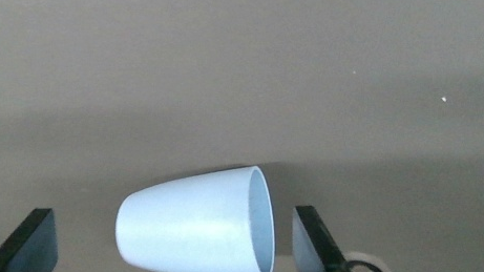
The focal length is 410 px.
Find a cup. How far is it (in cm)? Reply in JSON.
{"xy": [204, 226], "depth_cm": 26.7}
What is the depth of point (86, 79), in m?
0.339
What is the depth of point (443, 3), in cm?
27.3
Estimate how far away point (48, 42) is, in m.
0.340
